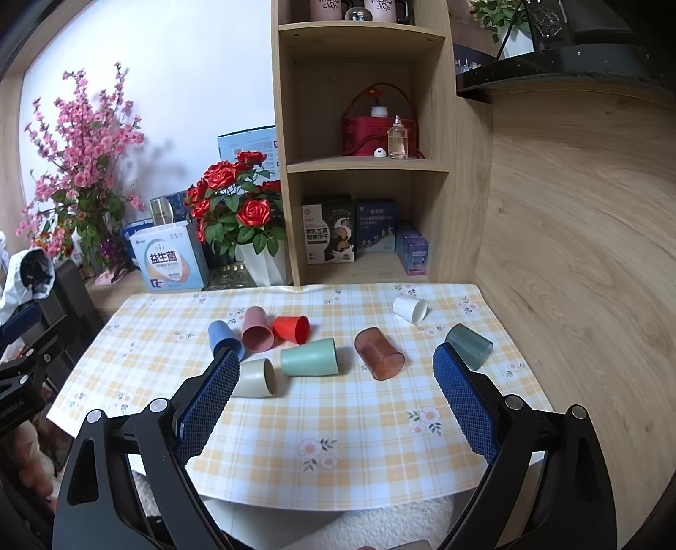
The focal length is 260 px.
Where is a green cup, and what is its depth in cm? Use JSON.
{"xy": [313, 358], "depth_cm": 46.6}
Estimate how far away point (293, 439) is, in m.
0.376
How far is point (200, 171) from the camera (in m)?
0.913
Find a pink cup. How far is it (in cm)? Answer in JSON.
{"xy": [257, 333], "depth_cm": 58.0}
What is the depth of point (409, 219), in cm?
100.1
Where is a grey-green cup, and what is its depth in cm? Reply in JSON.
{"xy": [470, 344], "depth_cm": 46.6}
